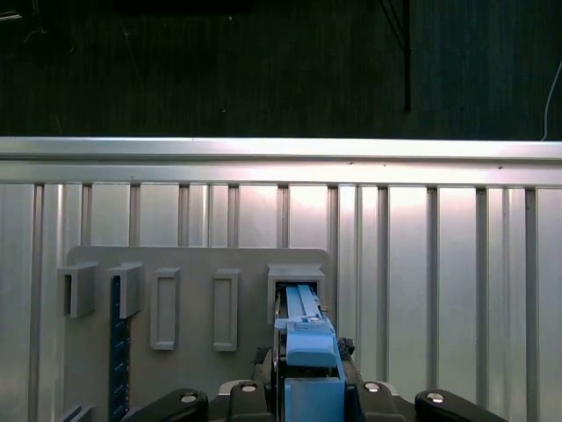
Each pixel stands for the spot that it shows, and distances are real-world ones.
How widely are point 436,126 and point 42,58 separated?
4.241 feet

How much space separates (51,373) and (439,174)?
0.350 m

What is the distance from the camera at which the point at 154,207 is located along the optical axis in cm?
27.8

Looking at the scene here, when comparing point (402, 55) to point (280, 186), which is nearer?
point (280, 186)

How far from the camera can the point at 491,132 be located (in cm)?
110.7

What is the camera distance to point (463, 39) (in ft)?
3.674

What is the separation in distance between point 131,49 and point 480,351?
123.8 cm

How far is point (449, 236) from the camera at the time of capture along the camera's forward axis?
27.7cm

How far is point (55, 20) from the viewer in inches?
43.92

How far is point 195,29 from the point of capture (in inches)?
43.80

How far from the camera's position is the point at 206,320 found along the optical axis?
26.4 cm

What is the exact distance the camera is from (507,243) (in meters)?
0.277

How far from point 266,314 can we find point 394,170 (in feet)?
0.500

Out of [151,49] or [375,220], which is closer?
[375,220]

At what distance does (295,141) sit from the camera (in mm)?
279

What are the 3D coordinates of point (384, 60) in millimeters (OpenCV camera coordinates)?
(331, -497, 1109)

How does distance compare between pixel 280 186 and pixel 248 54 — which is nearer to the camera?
pixel 280 186

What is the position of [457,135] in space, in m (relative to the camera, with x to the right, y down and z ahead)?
(0.566, -0.254, 1.105)

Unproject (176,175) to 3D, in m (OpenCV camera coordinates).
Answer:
(-0.085, -0.032, 0.279)

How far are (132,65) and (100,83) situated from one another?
118 millimetres

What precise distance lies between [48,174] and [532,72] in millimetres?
1382
